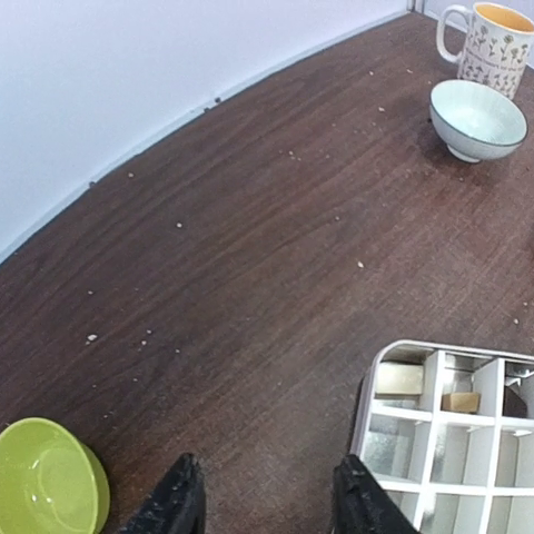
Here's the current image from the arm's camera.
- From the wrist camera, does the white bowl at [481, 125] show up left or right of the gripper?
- Right, as far as I can tell.
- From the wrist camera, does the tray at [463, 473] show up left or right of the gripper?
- Right, as far as I can tell.
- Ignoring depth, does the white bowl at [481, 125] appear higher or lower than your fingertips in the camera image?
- The white bowl at [481, 125] is higher in the camera image.
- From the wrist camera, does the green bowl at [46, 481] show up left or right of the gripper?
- Left, as far as I can tell.
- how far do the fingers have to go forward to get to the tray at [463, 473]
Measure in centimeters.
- 8 cm forward.
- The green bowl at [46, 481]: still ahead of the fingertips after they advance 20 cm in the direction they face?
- nope
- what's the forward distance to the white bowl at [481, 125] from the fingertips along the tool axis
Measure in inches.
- Something like 13 in.
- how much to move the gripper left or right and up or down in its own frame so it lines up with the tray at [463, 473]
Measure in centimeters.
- Go 14 cm right and 14 cm down.
